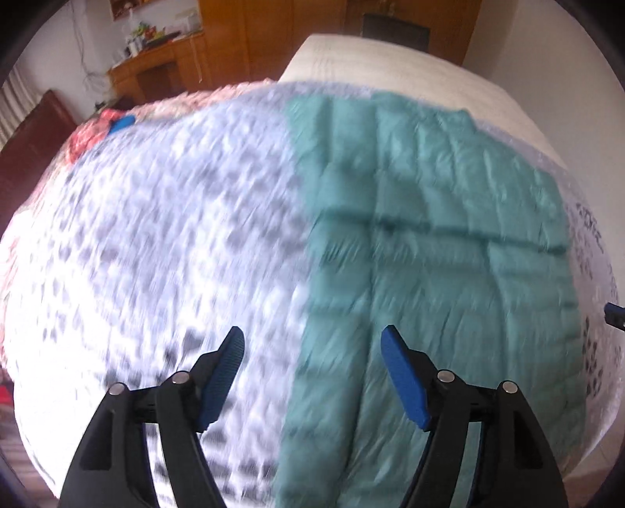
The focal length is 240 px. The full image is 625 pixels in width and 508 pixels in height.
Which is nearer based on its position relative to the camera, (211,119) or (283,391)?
(283,391)

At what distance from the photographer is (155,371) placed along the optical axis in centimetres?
17.6

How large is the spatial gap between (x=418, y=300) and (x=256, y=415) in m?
0.166

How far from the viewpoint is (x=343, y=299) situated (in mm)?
185

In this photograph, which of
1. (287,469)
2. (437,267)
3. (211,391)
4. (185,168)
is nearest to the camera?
(211,391)

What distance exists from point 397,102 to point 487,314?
1.098ft

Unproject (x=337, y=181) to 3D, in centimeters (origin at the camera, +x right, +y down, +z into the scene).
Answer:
(2.5, -8.5, 22.9)

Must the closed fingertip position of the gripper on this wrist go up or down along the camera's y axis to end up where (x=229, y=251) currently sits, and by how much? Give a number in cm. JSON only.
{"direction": "up", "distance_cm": 5.0}

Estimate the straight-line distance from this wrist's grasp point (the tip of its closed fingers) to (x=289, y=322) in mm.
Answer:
70

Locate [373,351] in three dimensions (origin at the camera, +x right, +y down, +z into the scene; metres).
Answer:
(0.046, 0.065, 0.172)

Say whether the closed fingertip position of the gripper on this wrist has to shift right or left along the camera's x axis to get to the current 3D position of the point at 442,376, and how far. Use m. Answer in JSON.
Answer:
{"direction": "right", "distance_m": 0.046}

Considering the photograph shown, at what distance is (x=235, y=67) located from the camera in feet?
4.613

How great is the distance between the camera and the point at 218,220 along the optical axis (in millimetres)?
235

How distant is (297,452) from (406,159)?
0.323m

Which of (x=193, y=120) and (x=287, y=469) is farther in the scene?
(x=193, y=120)

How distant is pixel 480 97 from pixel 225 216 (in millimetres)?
853

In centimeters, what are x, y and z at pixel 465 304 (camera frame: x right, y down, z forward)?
(14.0, 3.5, 18.7)

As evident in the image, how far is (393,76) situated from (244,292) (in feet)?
2.066

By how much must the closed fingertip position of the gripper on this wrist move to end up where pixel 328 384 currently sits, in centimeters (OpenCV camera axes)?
(1.2, 5.3, 3.3)

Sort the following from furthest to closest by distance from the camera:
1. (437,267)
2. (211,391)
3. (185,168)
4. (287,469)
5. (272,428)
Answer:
(185,168) → (437,267) → (272,428) → (287,469) → (211,391)

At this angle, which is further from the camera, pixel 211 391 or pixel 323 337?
pixel 323 337

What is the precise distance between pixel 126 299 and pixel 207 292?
94 mm

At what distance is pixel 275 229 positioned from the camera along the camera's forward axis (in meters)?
0.233

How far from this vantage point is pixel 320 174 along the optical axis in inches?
9.03

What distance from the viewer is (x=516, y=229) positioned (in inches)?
9.25

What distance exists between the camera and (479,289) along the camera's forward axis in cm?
19.6

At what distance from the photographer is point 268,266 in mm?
217
